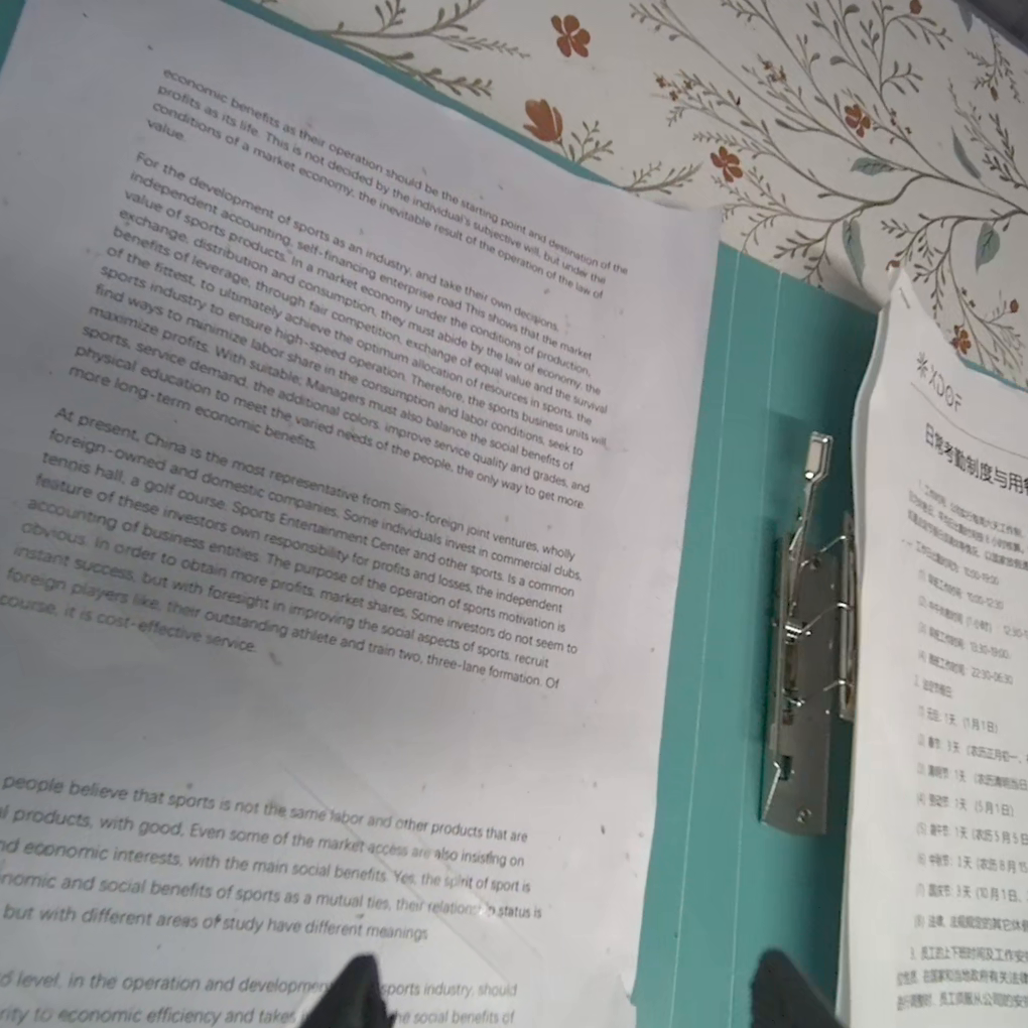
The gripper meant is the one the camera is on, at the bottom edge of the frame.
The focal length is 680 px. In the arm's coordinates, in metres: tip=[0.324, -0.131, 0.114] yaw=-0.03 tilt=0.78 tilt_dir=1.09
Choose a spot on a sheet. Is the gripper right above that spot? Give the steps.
Sheet: pixel (218, 698)
Where the gripper would land: (415, 888)
Error right in the image ≈ -0.051 m
Error up in the image ≈ 0.045 m
Image right, in the arm's axes = (cos(yaw), sin(yaw)) = (cos(-0.03), sin(-0.03)) = (1.000, -0.030)
Image up, in the arm's axes = (-sin(yaw), cos(yaw)) = (0.030, 1.000)
Move = error right × image right + error up × image up = -0.051 × (1.000, -0.030) + 0.045 × (0.030, 1.000) = (-0.050, 0.047) m
Target = tip + move = (0.324, -0.131) + (-0.050, 0.047) = (0.274, -0.084) m
Length of the move = √((-0.050)² + 0.047²) = 0.069 m
Lined up (within 0.02 m)? 0.069 ≥ 0.02, so no
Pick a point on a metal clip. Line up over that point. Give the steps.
Metal clip: pixel (816, 594)
Where the gripper would land: (415, 888)
Error right in the image ≈ 0.141 m
Error up in the image ≈ 0.086 m
Image right, in the arm's axes = (cos(yaw), sin(yaw)) = (cos(-0.03), sin(-0.03)) = (1.000, -0.030)
Image up, in the arm's axes = (-sin(yaw), cos(yaw)) = (0.030, 1.000)
Move = error right × image right + error up × image up = 0.141 × (1.000, -0.030) + 0.086 × (0.030, 1.000) = (0.144, 0.082) m
Target = tip + move = (0.324, -0.131) + (0.144, 0.082) = (0.468, -0.049) m
Length of the move = √(0.144² + 0.082²) = 0.166 m
Lined up to begin with (within 0.02 m)? 0.166 ≥ 0.02, so no
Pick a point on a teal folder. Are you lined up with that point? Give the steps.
Teal folder: pixel (742, 888)
Where the gripper would land: (415, 888)
Error right in the image ≈ 0.107 m
Error up in the image ≈ -0.008 m
Image right, in the arm's axes = (cos(yaw), sin(yaw)) = (cos(-0.03), sin(-0.03)) = (1.000, -0.030)
Image up, in the arm's axes = (-sin(yaw), cos(yaw)) = (0.030, 1.000)
Move = error right × image right + error up × image up = 0.107 × (1.000, -0.030) + (-0.008) × (0.030, 1.000) = (0.107, -0.011) m
Target = tip + move = (0.324, -0.131) + (0.107, -0.011) = (0.431, -0.142) m
Length of the move = √(0.107² + (-0.011)²) = 0.108 m
Lined up (within 0.02 m)? 0.108 ≥ 0.02, so no
